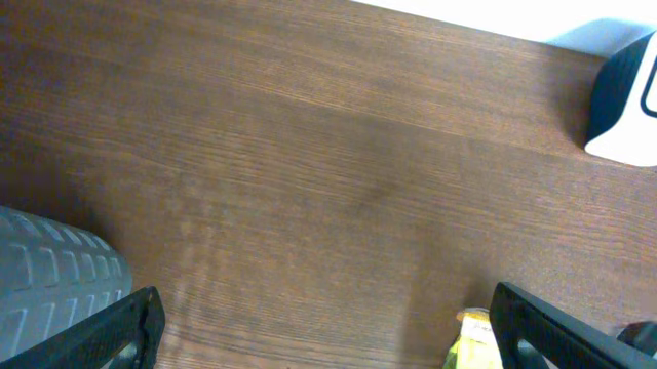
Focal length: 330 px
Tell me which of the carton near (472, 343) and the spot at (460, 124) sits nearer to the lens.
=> carton near (472, 343)
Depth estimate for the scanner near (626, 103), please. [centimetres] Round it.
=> 34
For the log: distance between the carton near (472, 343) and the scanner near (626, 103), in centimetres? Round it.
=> 29
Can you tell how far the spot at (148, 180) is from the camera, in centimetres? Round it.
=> 35
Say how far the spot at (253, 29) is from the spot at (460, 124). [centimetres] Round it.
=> 27
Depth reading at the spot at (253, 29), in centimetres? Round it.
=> 40
